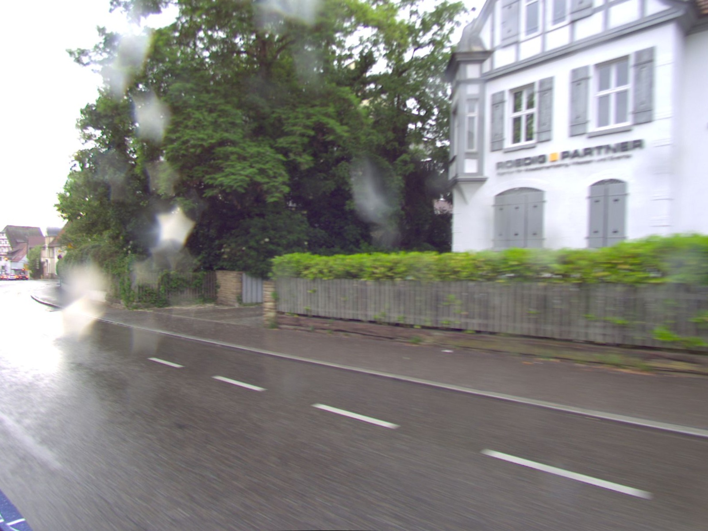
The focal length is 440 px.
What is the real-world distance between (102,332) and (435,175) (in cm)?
1689

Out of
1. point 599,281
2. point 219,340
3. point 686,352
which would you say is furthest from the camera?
point 219,340

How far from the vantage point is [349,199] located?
17.7 m

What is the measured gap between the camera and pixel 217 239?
17257mm

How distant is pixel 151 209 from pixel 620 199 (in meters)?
15.8

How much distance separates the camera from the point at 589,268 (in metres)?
6.43

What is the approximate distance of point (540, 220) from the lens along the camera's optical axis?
582 inches

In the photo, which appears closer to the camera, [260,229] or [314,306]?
[314,306]

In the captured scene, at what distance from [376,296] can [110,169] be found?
47.1ft

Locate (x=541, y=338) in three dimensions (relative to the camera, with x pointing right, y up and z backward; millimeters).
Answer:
(2828, -1067, -6855)

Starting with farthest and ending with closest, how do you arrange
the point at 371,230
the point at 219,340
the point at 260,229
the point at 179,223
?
the point at 371,230 > the point at 179,223 > the point at 219,340 > the point at 260,229

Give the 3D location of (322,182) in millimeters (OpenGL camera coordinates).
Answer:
(-1341, 3377, -18341)

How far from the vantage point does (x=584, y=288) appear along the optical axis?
6.77 metres

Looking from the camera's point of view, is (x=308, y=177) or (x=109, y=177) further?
(x=308, y=177)

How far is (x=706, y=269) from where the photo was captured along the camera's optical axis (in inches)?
221

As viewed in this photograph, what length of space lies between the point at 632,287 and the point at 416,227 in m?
17.6

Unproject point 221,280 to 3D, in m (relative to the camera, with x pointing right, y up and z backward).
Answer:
(-5.07, -0.54, -16.56)

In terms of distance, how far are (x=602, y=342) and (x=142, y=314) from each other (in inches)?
503

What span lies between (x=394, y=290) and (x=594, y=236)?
27.0 feet

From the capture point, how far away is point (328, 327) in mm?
9259

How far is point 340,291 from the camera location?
9100 mm

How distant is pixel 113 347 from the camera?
55.4ft

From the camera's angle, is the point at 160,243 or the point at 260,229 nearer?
the point at 260,229
